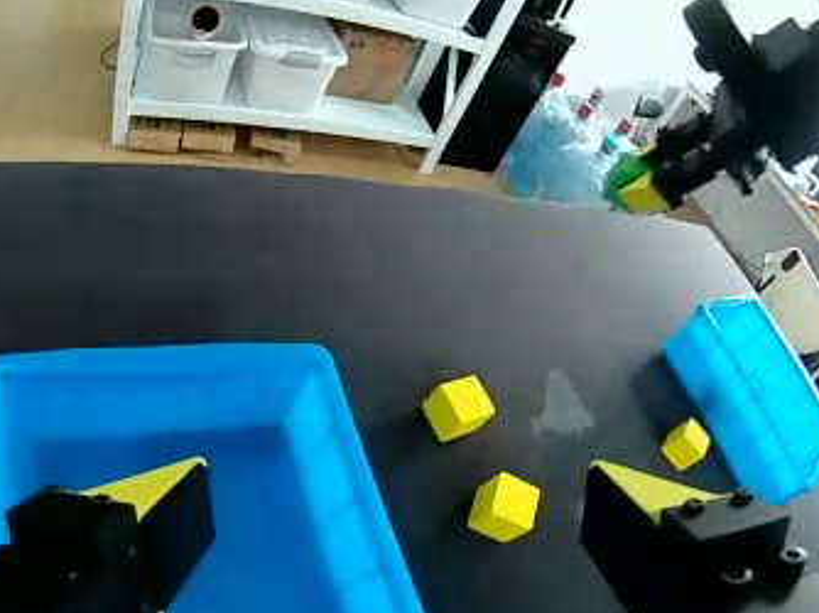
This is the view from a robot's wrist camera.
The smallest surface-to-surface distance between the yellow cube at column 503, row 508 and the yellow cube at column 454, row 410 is 1.4 inches.
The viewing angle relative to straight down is 46 deg.
